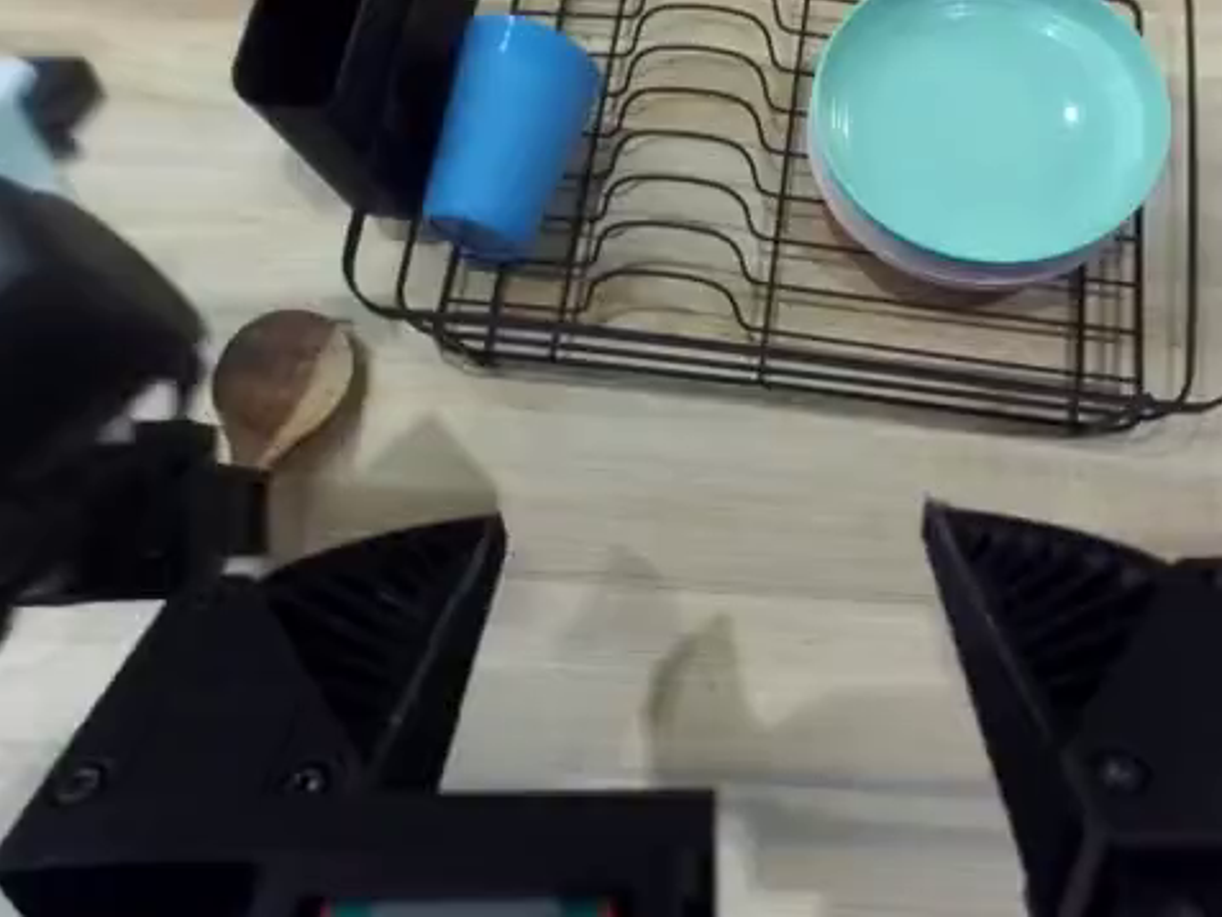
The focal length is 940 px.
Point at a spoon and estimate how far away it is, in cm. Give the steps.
Position in the image: (283, 380)
Opposite edges: (234, 340), (321, 427)
Span in the image = sqrt((321 - 234)^2 + (427 - 340)^2) = 123 px
Physical span ≈ 6.5 cm
Distance = focal length * physical span / span in the image = 940 * 6.5 / 123 = 49.7 cm
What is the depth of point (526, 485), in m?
0.48
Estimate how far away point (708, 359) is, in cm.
49.6
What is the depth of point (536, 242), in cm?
52.2
